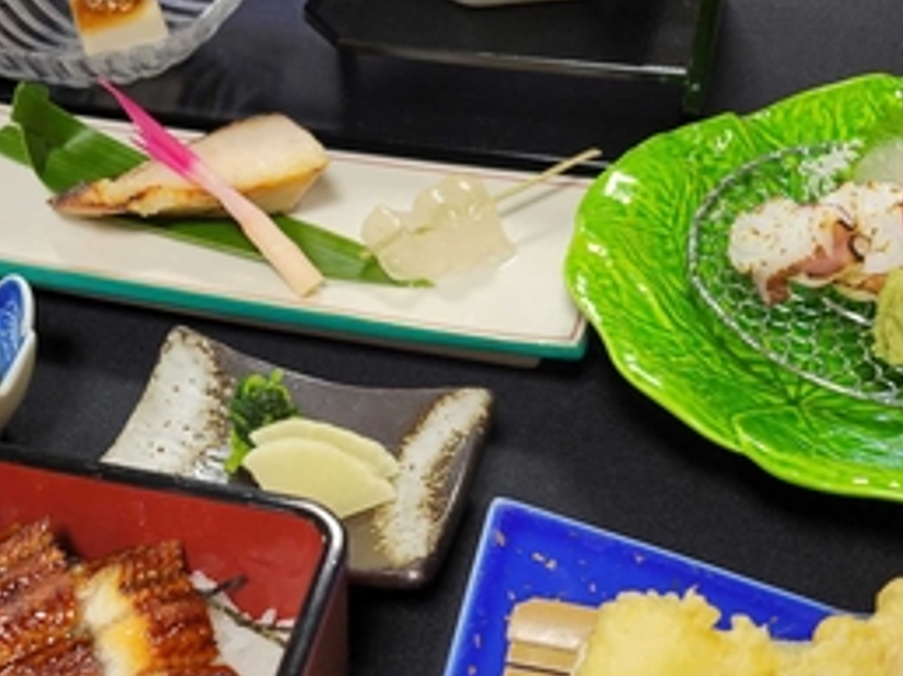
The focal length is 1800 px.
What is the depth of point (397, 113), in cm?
73.0
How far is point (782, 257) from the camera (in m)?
0.600
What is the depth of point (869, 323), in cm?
59.9
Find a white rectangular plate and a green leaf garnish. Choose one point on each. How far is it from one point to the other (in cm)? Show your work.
White rectangular plate: pixel (225, 281), depth ≈ 63.5 cm
Green leaf garnish: pixel (106, 155), depth ≈ 69.6 cm
Gap in the image plane ≈ 7.3 cm
Depth gap = 69.6 - 63.5 = 6.1 cm
Straight-line distance = √(gap in the image plane² + depth gap²) = √(7.3² + 6.1²) = 9.5 cm
